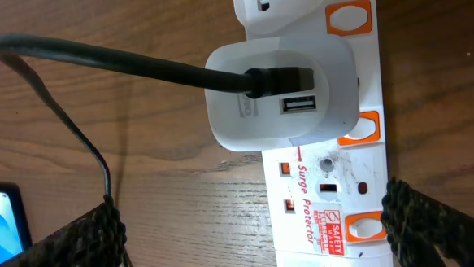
For alignment with the white adapter at (309,116), how should the TCP move across and up or down in its own frame? Round it.
=> 3cm right, 3cm up.
left or right to line up w/ the phone?
=> Left.
If the gripper moves 28cm in the direction it points, is it still short of the phone, or not? (yes/no)
=> No.
Quick one: depth of the white adapter at (309,116)? Round it.
=> 10cm.
